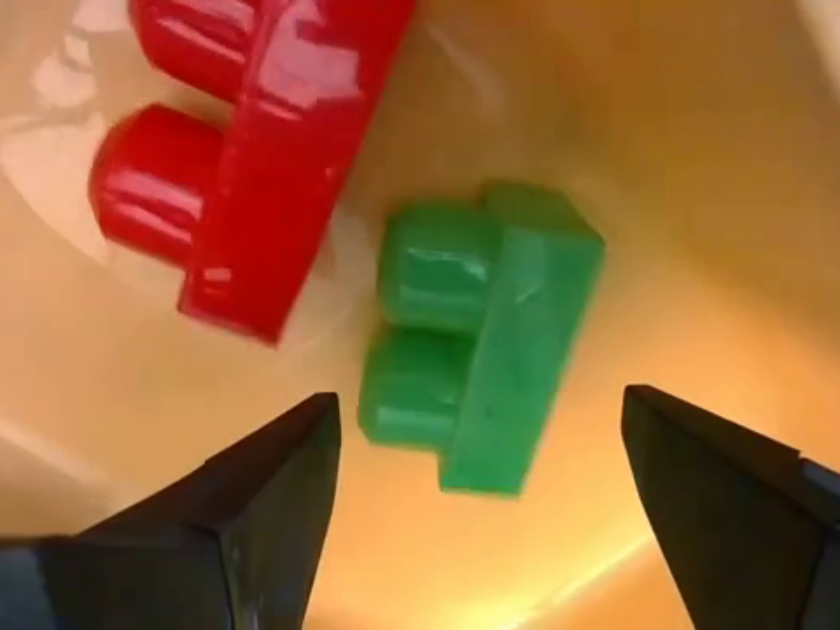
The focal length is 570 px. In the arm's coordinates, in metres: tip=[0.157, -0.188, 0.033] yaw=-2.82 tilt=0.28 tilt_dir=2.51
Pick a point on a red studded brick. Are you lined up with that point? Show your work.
Red studded brick: at (247, 149)
Where the gripper would land: (462, 392)
Gap right in the picture ≈ -0.035 m
Gap up in the picture ≈ 0.051 m
Picture right, in the arm's axes = (cos(yaw), sin(yaw)) = (cos(-2.82), sin(-2.82)) = (-0.949, -0.316)
Picture up, in the arm's axes = (-sin(yaw), cos(yaw)) = (0.316, -0.949)
Move = gap right · picture right + gap up · picture up = -0.035 · (-0.949, -0.316) + 0.051 · (0.316, -0.949) = (0.049, -0.037) m
Goal = tip + move = (0.157, -0.188) + (0.049, -0.037) = (0.206, -0.225) m
Distance to move = √(0.049² + (-0.037)²) = 0.061 m
Lined up (within 0.02 m)? 0.061 ≥ 0.02, so no
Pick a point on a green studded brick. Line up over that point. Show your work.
Green studded brick: at (482, 333)
Where the gripper would land: (462, 392)
Gap right in the picture ≈ 0.004 m
Gap up in the picture ≈ 0.012 m
Picture right, in the arm's axes = (cos(yaw), sin(yaw)) = (cos(-2.82), sin(-2.82)) = (-0.949, -0.316)
Picture up, in the arm's axes = (-sin(yaw), cos(yaw)) = (0.316, -0.949)
Move = gap right · picture right + gap up · picture up = 0.004 · (-0.949, -0.316) + 0.012 · (0.316, -0.949) = (0.000, -0.013) m
Goal = tip + move = (0.157, -0.188) + (0.000, -0.013) = (0.157, -0.201) m
Distance to move = √(0.000² + (-0.013)²) = 0.013 m
Already lined up (within 0.02 m)? 0.013 < 0.02, so yes
